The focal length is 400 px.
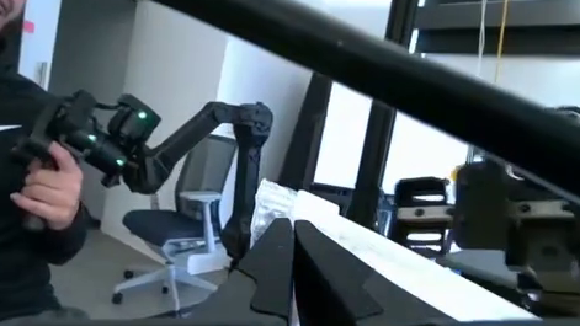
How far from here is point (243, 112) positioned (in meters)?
0.842

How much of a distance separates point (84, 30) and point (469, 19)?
10.297ft

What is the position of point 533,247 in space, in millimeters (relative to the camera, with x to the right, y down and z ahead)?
(143, 50, 246)

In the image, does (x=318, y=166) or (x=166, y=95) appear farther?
(x=166, y=95)

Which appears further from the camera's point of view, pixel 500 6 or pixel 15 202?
pixel 500 6

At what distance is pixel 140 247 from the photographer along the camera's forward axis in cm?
323.5

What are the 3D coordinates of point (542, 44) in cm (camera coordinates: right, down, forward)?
(168.8, -79.5, 281.8)

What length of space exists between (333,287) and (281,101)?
3193mm

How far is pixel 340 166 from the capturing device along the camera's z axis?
2.888 meters

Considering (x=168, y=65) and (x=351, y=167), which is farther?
(x=168, y=65)

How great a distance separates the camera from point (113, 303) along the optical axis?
88.99 inches

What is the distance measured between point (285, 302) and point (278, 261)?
0.60 inches

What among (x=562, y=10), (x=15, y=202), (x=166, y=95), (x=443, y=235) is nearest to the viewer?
(x=443, y=235)

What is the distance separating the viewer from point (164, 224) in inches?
94.55

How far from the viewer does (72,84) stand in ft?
11.044

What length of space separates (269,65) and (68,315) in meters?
2.729

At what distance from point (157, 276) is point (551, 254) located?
2560mm

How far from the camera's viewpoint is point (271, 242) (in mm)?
88

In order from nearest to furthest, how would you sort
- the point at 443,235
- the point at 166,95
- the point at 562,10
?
the point at 443,235 < the point at 562,10 < the point at 166,95

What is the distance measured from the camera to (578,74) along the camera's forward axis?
273.3 centimetres

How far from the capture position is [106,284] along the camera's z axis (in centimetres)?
249.0

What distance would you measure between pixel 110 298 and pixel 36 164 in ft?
7.049

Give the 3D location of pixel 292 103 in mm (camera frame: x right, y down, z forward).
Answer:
(14, -481, 3265)
